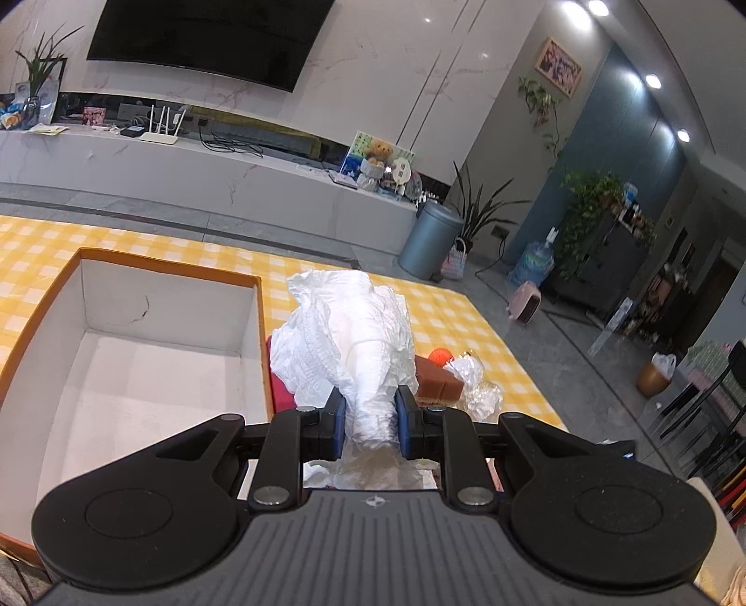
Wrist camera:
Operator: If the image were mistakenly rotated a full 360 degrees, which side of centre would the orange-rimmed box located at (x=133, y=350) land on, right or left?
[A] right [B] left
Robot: B
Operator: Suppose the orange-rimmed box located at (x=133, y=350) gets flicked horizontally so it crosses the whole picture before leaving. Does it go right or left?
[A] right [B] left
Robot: A
